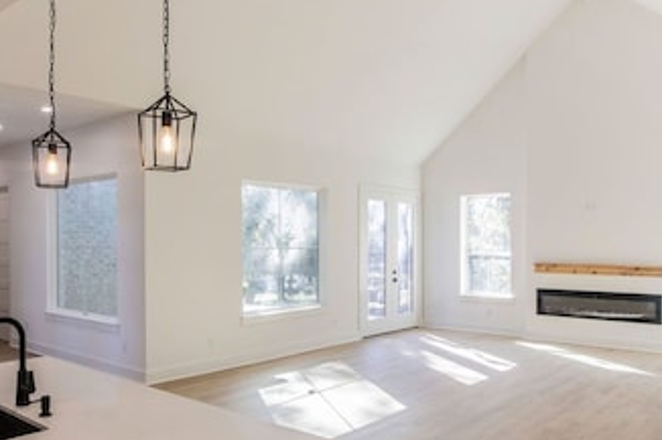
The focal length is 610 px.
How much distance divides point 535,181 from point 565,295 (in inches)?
62.3

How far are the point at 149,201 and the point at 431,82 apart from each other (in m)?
4.01

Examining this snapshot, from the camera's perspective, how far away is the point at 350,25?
603 centimetres

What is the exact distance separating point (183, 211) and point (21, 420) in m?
4.21

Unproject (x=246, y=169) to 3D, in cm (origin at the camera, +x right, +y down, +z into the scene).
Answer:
(-96, -55, 670)

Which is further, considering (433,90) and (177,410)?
(433,90)

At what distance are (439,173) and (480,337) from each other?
257 cm

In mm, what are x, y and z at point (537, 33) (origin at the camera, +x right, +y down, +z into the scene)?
(2701, -2471, 8573)

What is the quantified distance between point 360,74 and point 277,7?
175 centimetres

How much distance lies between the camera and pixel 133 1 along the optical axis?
4.55 meters

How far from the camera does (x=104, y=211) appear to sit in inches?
252

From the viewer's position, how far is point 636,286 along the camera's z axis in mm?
7917

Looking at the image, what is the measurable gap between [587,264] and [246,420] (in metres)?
7.27

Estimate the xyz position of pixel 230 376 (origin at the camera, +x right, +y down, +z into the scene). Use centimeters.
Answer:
(-104, 160, 605)

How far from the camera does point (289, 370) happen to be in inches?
251

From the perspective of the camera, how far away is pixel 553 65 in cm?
856

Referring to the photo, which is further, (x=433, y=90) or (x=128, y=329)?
(x=433, y=90)

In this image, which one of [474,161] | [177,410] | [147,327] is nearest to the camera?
[177,410]

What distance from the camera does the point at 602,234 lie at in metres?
8.17

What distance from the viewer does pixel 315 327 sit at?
7.58 meters

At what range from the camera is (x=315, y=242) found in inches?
309

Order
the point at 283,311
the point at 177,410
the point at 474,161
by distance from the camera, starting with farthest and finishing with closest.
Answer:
the point at 474,161 → the point at 283,311 → the point at 177,410

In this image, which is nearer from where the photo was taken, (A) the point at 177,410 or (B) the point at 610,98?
(A) the point at 177,410
